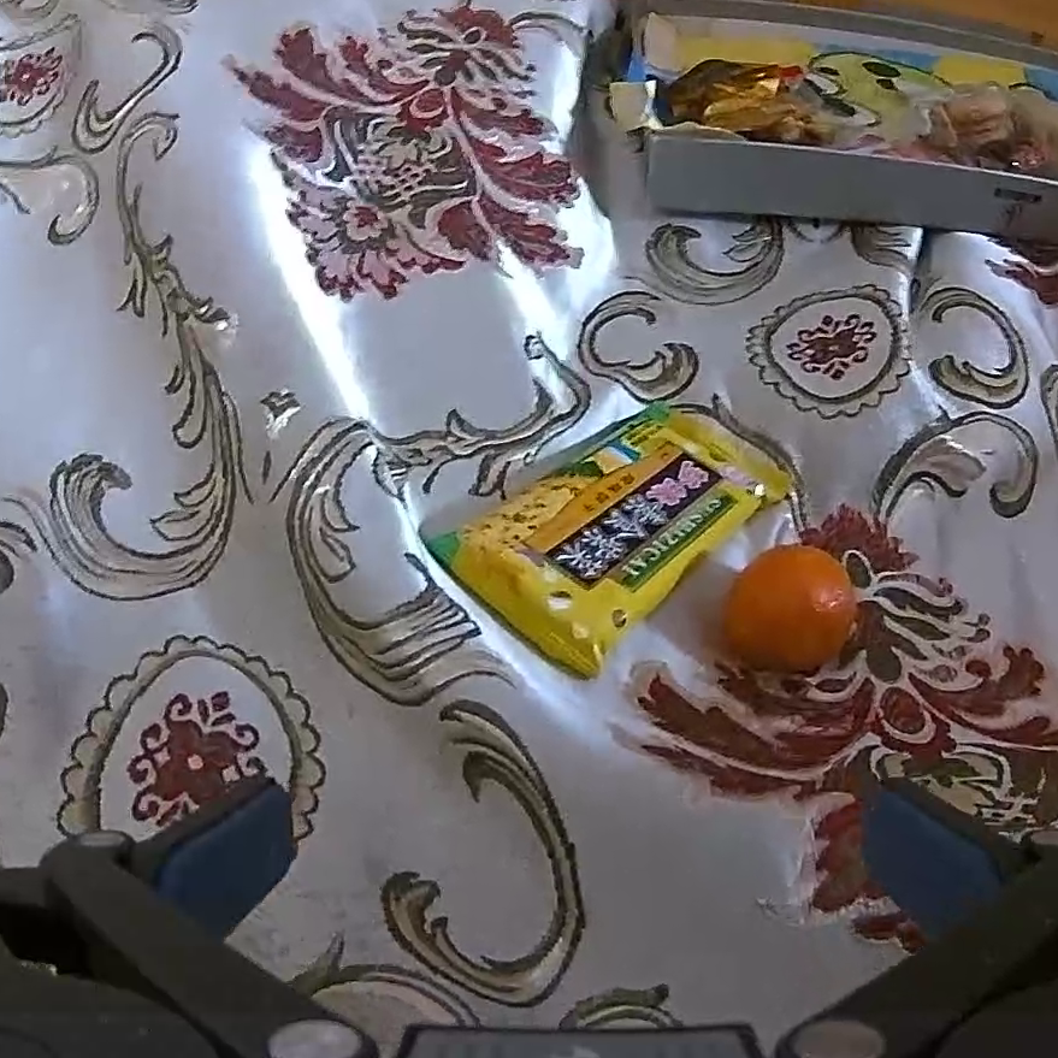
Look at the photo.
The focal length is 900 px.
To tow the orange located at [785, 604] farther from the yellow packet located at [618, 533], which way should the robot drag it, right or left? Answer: right
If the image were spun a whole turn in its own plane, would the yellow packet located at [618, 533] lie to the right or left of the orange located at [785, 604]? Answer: left
